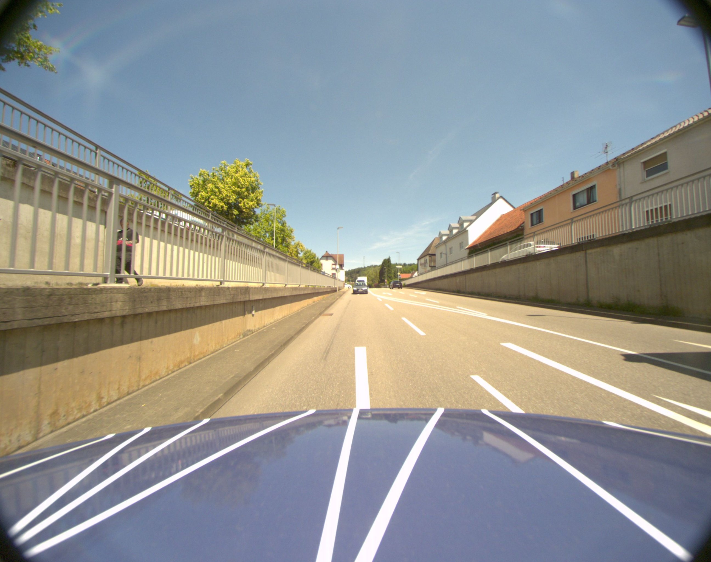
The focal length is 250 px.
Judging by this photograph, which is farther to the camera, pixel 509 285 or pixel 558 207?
pixel 558 207

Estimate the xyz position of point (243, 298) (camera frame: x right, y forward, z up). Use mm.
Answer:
(-2718, 5977, -360)

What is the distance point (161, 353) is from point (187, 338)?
551 mm

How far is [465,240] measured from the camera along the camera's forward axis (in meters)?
37.5

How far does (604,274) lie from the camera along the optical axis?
389 inches

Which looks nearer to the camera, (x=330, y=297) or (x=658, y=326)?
(x=658, y=326)

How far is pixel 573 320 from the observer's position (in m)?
9.00

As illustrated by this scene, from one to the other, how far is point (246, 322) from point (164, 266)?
285 centimetres

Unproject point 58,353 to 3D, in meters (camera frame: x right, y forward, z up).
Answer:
(-2.84, 2.37, -0.66)

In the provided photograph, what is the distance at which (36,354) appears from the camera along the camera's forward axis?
2.21 meters

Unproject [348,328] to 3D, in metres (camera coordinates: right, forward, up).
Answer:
(-0.30, 8.80, -1.57)

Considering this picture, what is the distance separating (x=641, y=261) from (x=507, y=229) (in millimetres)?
21531

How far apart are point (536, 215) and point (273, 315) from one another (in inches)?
1049

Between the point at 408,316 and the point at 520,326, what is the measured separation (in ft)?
13.7

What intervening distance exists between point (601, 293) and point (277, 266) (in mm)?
12775

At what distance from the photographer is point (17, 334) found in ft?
6.60

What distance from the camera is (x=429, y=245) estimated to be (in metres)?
58.9

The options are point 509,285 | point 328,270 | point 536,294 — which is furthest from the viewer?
point 328,270

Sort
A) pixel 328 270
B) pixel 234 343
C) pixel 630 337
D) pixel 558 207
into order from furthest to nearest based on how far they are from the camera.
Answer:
pixel 328 270 > pixel 558 207 > pixel 630 337 > pixel 234 343

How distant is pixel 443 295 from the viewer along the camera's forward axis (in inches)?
932

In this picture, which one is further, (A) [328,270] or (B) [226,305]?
(A) [328,270]

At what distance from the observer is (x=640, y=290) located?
8.61 metres

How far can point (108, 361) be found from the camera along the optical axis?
9.30 feet
